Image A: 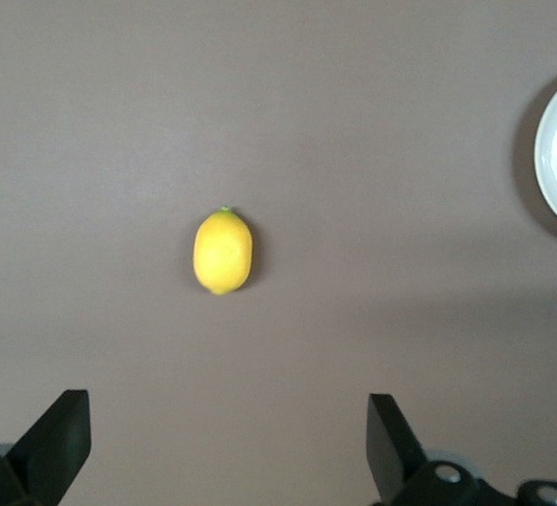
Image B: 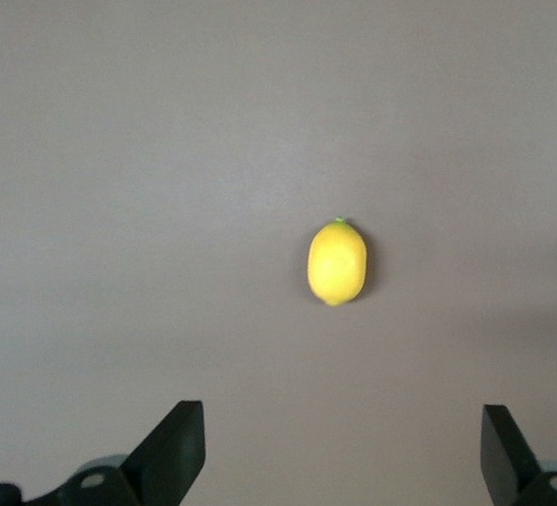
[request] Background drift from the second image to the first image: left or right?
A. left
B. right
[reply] A
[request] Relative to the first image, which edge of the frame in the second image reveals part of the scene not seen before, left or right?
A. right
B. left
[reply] B
